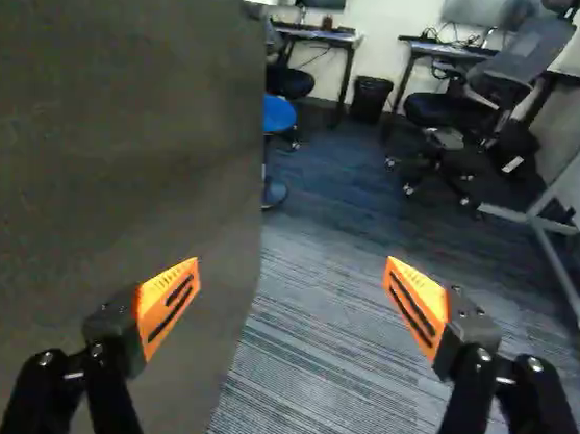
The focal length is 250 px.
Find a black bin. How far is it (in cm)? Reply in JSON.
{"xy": [370, 99], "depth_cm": 248.3}
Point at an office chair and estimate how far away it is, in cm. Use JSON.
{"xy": [485, 93], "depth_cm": 144.7}
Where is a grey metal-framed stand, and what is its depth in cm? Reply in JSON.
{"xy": [552, 254], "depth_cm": 124.1}
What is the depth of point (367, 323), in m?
1.013
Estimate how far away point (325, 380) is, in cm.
85.0
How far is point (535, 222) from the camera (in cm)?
144.7
